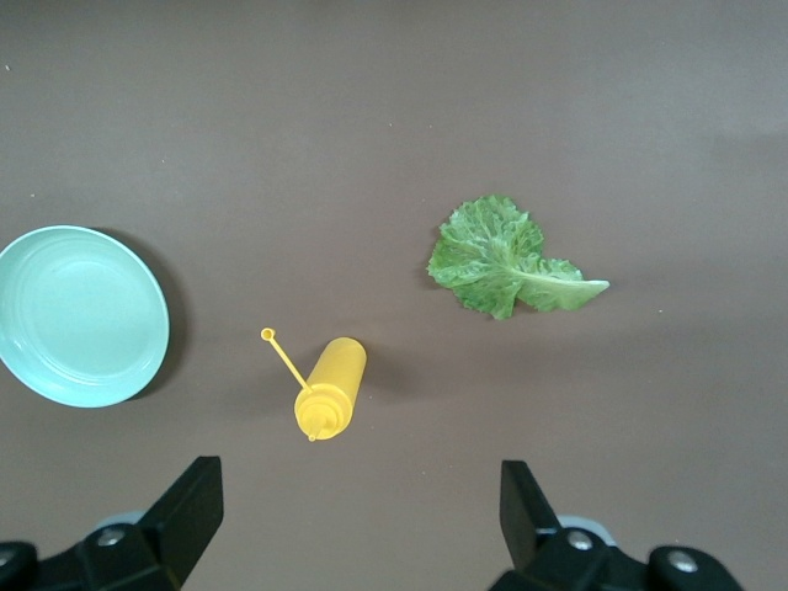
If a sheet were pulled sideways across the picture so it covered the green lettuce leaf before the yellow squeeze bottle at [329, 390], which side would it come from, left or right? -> right
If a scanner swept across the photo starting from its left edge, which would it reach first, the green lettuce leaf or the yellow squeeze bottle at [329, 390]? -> the yellow squeeze bottle
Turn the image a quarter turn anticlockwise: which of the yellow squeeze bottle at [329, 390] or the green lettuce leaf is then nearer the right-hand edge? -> the yellow squeeze bottle
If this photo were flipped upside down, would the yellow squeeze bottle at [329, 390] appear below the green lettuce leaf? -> no
